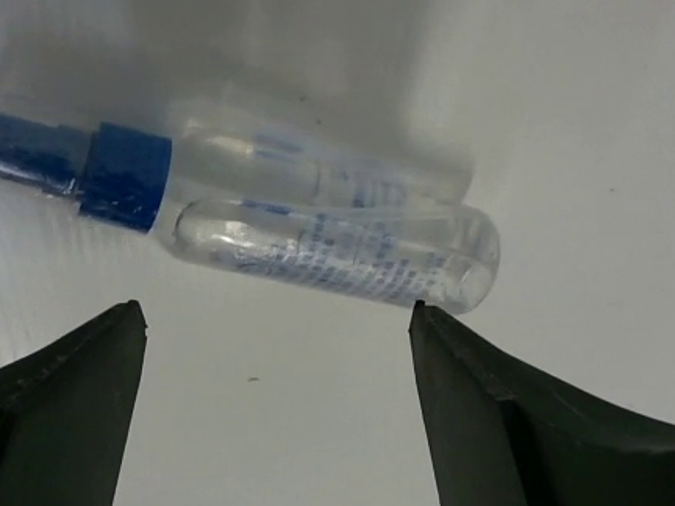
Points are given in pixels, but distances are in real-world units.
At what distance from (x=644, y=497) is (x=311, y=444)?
0.206m

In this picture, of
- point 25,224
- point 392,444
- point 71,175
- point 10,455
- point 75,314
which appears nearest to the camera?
point 10,455

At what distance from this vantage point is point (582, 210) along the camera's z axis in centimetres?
20.2

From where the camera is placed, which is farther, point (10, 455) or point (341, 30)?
point (341, 30)

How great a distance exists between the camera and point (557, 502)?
2.72 inches

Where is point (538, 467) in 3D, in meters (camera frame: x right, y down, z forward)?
(0.024, 0.025, 0.074)

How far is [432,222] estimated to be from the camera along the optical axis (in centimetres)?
17.9

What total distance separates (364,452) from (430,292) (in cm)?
10.7

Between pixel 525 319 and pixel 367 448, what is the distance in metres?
0.086

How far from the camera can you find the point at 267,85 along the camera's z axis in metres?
0.150

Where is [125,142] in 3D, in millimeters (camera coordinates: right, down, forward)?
(-47, -24, 133)

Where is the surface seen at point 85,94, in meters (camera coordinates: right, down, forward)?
(-0.059, -0.037, 0.139)

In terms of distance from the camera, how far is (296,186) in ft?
0.556

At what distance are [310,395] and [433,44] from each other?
5.26 inches

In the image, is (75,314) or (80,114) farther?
(75,314)

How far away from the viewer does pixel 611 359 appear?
0.261 m

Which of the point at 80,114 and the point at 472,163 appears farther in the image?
the point at 472,163

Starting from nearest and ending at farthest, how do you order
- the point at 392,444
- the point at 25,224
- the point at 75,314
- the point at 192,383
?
the point at 25,224 < the point at 75,314 < the point at 192,383 < the point at 392,444

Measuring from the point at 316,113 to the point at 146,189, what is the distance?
0.049m

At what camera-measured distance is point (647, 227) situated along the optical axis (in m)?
0.215

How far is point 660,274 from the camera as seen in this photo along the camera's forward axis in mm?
232

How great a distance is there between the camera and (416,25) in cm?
14.9

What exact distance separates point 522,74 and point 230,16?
79 mm
